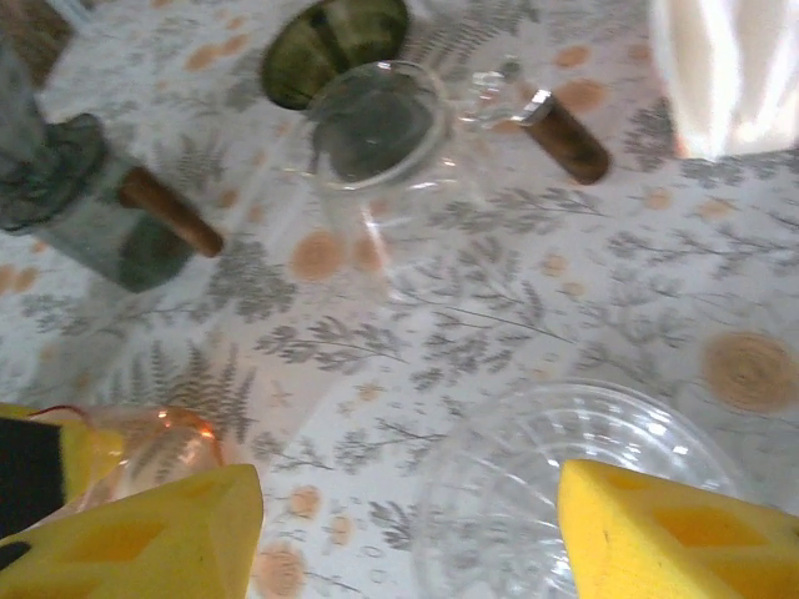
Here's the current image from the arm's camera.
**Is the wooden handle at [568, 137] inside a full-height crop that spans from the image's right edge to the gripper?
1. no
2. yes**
2

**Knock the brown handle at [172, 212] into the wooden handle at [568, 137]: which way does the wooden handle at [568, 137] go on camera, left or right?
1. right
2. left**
1

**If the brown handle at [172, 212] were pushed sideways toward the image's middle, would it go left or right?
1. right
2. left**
1

